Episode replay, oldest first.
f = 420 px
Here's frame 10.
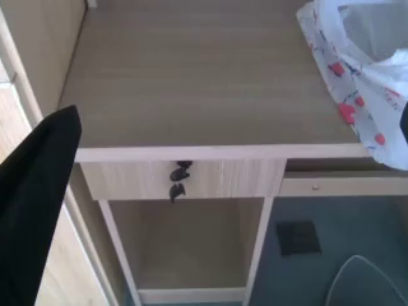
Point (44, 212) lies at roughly 105 millimetres from the camera.
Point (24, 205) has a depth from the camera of 94 millimetres.
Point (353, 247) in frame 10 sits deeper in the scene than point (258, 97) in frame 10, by 554 millimetres.
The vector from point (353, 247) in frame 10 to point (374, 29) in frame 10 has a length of 669 millimetres.
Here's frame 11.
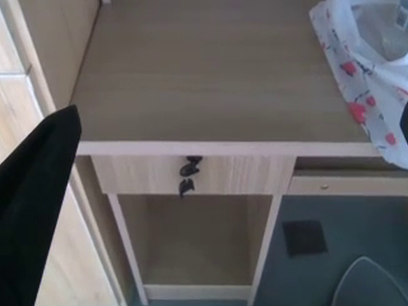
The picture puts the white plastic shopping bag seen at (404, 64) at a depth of 458 millimetres.
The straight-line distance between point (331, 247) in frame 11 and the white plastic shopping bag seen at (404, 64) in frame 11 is 765 millimetres.
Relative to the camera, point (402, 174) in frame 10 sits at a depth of 613 millimetres.
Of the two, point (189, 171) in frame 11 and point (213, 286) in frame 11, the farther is point (213, 286) in frame 11.
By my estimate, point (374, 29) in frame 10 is 647 millimetres from the camera.
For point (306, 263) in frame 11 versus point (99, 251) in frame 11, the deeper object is point (306, 263) in frame 11.
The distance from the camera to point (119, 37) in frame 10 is 648 millimetres.
